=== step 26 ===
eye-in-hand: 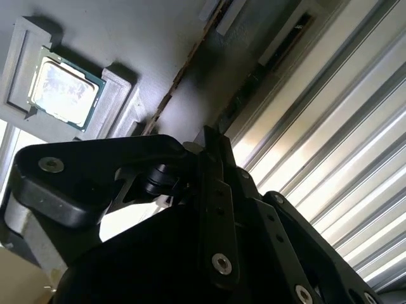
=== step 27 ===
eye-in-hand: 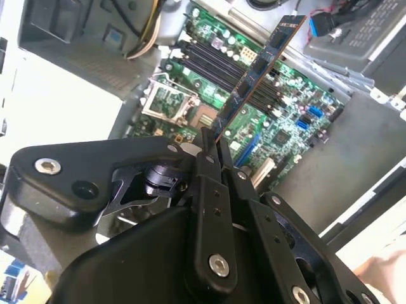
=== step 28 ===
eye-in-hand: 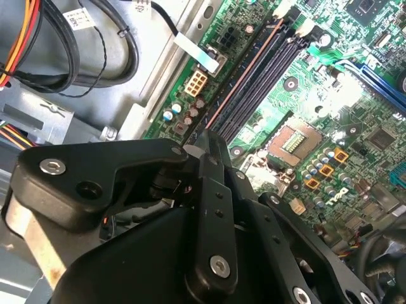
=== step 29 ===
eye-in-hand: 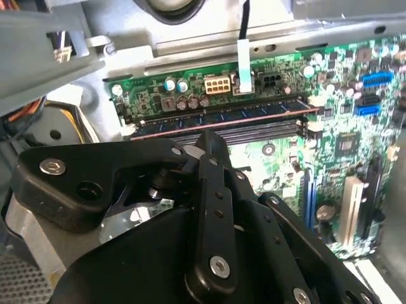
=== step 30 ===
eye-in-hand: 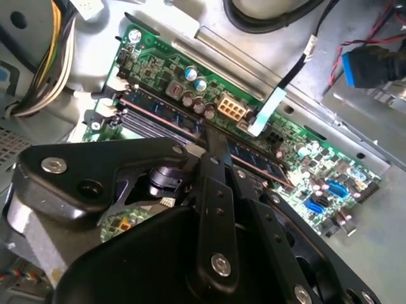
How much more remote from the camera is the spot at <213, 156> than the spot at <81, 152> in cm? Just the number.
5.0

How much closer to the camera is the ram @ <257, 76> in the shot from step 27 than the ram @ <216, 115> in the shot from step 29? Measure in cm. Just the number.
4.6

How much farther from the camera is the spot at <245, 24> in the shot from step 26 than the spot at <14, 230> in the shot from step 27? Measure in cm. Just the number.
6.4

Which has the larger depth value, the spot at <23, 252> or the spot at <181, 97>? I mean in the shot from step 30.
spot at <181, 97>

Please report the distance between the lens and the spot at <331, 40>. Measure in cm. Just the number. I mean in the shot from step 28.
18.9

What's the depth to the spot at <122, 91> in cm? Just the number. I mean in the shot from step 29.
20.0

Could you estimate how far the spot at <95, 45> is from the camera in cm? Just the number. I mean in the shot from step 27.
29.1

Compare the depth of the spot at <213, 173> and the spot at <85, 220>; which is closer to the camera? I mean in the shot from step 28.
spot at <85, 220>

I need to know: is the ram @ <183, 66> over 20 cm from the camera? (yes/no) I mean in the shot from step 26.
no

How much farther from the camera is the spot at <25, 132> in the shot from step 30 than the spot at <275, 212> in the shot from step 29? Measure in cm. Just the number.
5.8

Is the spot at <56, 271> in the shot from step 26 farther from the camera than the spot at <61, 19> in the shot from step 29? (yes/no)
no

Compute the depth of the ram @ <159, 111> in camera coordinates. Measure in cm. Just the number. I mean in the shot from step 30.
17.2

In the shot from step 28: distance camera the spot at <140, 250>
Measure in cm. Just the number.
6.5

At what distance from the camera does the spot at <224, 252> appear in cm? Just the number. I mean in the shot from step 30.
6.7

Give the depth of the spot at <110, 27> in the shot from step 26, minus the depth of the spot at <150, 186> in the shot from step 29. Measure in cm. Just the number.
3.0

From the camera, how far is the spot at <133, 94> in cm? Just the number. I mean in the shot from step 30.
16.7

